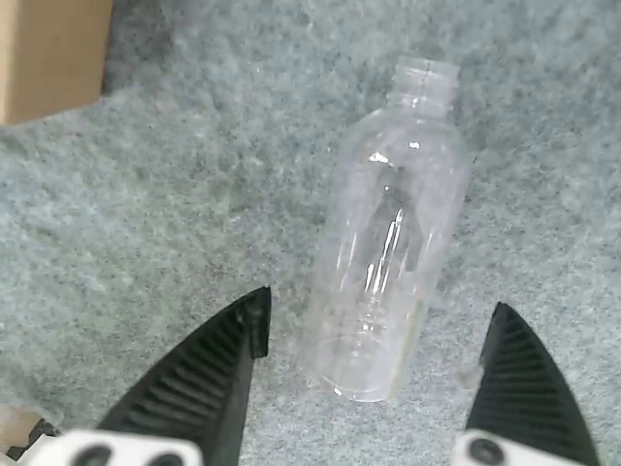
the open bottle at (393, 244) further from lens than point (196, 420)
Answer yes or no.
yes
